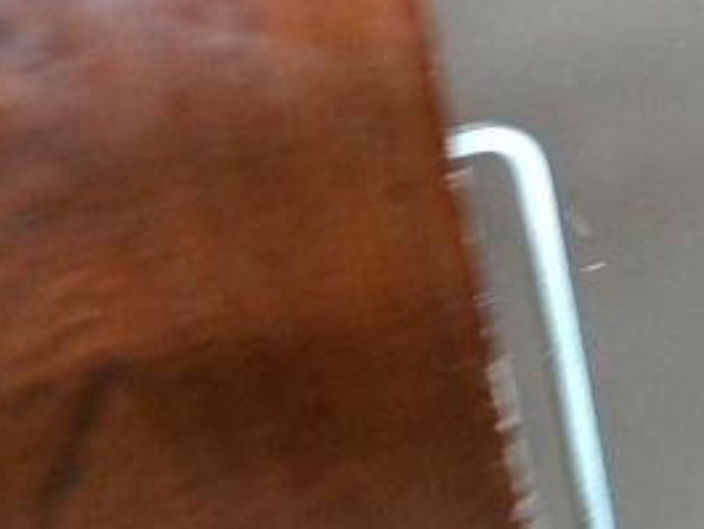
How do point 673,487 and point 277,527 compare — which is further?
point 673,487

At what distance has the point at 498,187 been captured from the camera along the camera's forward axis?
1.599 feet

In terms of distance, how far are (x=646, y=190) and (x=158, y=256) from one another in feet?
1.001

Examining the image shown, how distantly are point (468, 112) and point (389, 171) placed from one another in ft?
0.729

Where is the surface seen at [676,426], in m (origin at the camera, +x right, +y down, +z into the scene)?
(0.159, 0.079, 0.538)

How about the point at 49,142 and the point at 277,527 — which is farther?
the point at 277,527

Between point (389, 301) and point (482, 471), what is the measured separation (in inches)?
2.19

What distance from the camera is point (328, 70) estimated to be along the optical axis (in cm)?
25.2

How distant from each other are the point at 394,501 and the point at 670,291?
10.72 inches

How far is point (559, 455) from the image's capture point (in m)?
0.532

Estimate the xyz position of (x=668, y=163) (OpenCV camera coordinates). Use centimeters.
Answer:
(14.7, -4.8, 49.6)

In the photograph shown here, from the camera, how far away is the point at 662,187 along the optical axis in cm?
49.9

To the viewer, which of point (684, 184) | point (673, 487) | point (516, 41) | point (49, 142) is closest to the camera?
point (49, 142)

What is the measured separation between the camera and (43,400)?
0.266 metres

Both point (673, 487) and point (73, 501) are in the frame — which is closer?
point (73, 501)

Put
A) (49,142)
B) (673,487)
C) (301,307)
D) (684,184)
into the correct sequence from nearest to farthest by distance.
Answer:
(49,142) → (301,307) → (684,184) → (673,487)

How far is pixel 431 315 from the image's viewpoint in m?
0.274

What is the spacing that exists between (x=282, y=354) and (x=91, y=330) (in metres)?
0.050

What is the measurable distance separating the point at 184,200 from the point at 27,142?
0.041 metres

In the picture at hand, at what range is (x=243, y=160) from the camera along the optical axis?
10.05 inches

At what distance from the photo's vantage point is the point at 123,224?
0.256 meters

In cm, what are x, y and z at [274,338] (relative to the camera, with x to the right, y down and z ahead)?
(-2.0, 1.9, 27.0)

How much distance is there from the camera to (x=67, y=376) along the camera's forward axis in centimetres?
26.5
